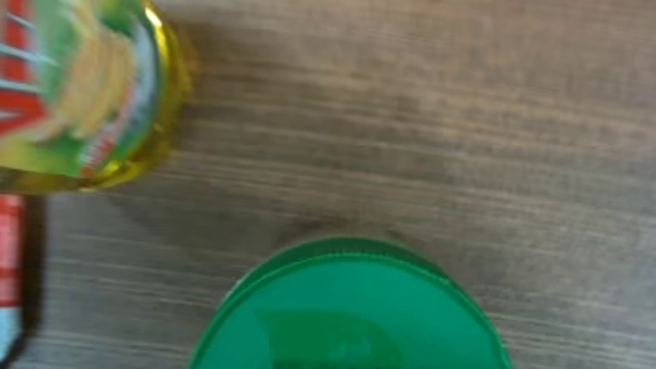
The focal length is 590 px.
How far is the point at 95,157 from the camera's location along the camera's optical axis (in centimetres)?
15.1

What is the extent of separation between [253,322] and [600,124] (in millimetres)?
139

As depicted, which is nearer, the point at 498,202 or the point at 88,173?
the point at 88,173

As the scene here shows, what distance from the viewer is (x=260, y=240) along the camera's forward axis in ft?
0.637

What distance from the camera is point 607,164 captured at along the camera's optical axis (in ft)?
0.632

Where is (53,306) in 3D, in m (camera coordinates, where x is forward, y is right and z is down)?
(0.195, -0.093, 0.041)

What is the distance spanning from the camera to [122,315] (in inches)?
7.68

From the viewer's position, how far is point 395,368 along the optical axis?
0.360 feet

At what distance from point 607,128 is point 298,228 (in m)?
0.105

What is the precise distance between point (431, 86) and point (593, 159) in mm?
58

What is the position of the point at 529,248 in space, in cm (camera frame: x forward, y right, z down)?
(19.3, 6.6, 2.1)

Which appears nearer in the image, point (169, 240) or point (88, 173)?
point (88, 173)

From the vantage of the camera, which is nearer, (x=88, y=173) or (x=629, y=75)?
(x=88, y=173)

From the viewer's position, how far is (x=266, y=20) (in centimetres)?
19.5

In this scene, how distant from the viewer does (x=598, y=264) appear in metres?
0.192

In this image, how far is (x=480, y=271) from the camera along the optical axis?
0.193 meters

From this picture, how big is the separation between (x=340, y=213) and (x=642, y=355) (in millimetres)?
111

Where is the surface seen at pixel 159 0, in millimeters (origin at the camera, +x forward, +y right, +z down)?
(196, -55, -59)

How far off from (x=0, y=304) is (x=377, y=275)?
0.138 m

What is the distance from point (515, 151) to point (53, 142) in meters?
0.137

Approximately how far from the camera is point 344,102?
0.637 feet
